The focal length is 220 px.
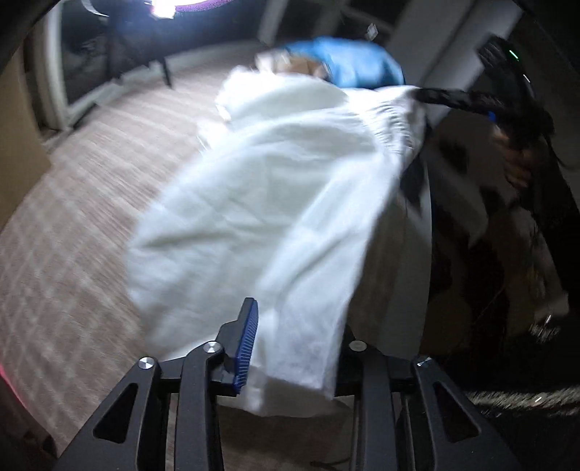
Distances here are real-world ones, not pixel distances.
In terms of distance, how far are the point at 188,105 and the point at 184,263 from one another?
13.01 inches

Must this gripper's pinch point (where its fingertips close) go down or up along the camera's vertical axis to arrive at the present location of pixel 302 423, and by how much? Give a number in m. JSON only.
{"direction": "down", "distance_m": 0.114}

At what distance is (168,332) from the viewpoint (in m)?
0.132

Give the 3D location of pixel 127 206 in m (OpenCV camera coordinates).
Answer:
(-0.185, -0.044, 0.206)

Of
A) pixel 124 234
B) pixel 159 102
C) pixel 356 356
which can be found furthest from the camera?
pixel 159 102

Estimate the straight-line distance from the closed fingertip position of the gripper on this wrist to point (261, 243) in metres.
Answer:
0.050

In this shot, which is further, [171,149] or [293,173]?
[171,149]

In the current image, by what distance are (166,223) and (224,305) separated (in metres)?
0.078

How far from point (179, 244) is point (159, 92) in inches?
15.41

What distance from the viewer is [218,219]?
16.2 cm

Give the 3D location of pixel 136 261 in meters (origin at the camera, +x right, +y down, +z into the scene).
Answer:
(-0.120, 0.013, 0.146)

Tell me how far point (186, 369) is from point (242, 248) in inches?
4.19

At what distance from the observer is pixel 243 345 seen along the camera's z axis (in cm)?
7.9

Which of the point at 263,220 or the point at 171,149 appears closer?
the point at 263,220

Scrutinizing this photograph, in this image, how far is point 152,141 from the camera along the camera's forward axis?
10.12 inches

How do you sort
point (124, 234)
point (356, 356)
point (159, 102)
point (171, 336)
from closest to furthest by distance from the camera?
point (356, 356), point (171, 336), point (124, 234), point (159, 102)

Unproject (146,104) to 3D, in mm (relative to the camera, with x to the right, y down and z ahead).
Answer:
(-265, -264, 293)

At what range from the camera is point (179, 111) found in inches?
11.88

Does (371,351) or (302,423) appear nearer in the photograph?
(371,351)

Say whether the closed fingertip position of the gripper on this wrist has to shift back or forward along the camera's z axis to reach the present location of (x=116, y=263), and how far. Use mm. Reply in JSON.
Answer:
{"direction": "forward", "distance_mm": 45}

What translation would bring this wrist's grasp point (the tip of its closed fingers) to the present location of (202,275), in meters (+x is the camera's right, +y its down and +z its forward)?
(-0.061, -0.013, 0.019)

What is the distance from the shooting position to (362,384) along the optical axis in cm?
5.7

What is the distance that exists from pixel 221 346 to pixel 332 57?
528 millimetres

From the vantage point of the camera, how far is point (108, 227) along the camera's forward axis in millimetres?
188

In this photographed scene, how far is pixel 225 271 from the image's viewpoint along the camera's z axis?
15.3 cm

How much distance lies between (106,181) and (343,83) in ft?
1.420

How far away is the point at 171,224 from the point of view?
15.5cm
